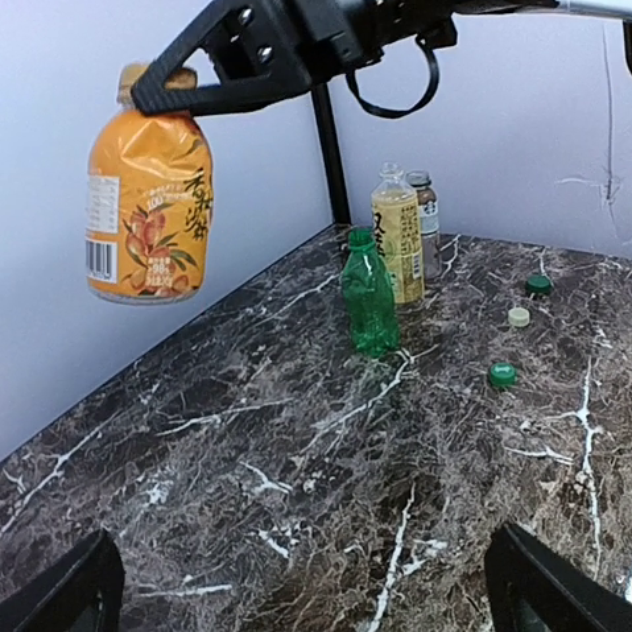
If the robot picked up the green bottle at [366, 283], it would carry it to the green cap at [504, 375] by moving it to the right in the frame.
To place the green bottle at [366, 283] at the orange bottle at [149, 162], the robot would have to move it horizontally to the left in the image.
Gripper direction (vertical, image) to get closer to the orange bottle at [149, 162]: up.
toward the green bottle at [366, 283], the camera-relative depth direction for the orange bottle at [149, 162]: farther
